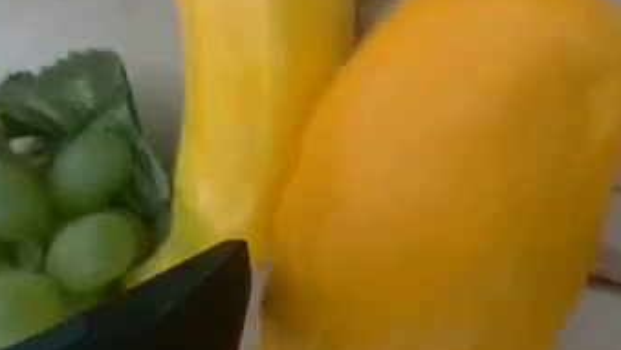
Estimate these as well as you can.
If the banana located at x=244, y=33 and the orange-yellow fruit located at x=444, y=198 got mixed up and traded places, where would the orange-yellow fruit located at x=444, y=198 sit relative to the banana located at x=244, y=33 afterward, right or left?
Left

If this photo were mirrored by mistake, on which side of the orange-yellow fruit located at x=444, y=198 would the banana located at x=244, y=33 appear, left or right?
Right

